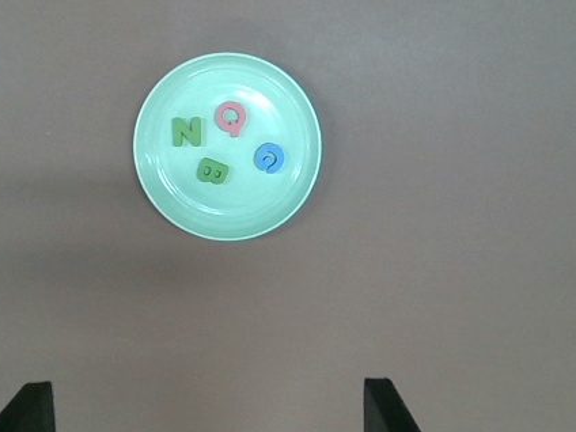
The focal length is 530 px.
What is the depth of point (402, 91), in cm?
56.5
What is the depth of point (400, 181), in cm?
58.1
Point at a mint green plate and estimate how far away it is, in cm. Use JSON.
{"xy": [227, 151], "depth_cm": 57.7}
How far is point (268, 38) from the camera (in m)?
0.559
